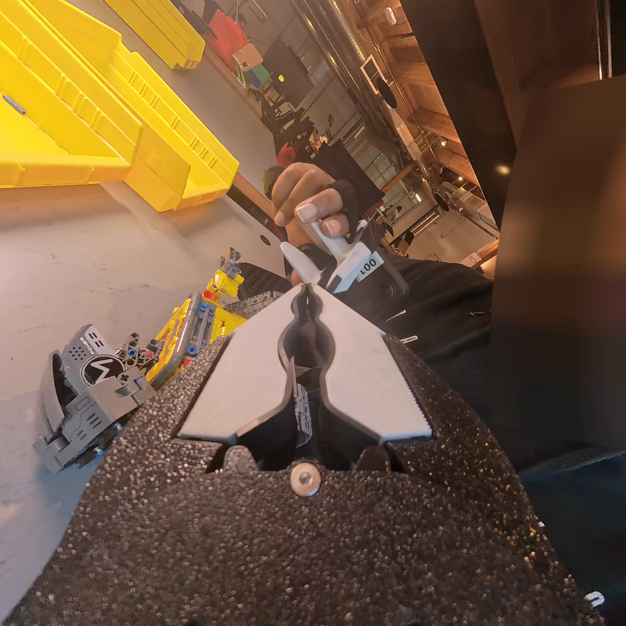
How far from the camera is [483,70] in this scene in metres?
3.17

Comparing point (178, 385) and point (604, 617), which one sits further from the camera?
point (604, 617)

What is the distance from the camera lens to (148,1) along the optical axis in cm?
64.2

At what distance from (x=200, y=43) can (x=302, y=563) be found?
123.7cm

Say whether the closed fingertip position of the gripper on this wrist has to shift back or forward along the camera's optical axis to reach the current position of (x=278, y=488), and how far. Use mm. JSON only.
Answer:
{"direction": "back", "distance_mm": 102}

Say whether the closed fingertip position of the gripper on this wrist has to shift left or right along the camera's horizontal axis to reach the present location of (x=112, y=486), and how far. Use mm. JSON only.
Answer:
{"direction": "left", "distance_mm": 41}

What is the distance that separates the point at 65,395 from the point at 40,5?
1.767ft

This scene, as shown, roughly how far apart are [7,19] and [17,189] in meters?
0.20

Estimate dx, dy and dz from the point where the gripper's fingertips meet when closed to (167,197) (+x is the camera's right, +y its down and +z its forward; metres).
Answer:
(-0.223, -0.162, 0.249)

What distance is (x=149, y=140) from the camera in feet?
1.18

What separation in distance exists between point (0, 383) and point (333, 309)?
241 millimetres

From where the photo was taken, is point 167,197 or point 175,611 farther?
point 167,197

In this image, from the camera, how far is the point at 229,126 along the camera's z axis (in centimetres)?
84.9

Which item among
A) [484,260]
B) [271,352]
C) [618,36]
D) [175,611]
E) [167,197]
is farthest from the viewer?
[484,260]

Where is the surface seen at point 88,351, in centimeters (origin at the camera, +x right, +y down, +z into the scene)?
(-13.6, 2.4, 15.9)

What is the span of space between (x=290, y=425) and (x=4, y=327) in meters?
0.26

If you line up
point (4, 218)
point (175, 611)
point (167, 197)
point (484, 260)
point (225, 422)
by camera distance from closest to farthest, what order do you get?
point (175, 611) < point (225, 422) < point (4, 218) < point (167, 197) < point (484, 260)

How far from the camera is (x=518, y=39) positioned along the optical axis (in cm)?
293.8

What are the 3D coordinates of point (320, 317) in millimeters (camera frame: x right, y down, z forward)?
(3, 2, 107)

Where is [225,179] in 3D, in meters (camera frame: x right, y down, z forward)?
(-0.186, -0.286, 0.561)

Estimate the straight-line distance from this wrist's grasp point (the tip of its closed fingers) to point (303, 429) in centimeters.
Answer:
11.1

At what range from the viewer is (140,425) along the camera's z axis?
6.6cm

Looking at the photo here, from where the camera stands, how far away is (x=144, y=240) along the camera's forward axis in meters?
0.36

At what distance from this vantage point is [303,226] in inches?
9.31

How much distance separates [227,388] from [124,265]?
0.32 meters

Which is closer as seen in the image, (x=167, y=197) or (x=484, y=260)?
(x=167, y=197)

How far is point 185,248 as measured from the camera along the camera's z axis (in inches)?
16.53
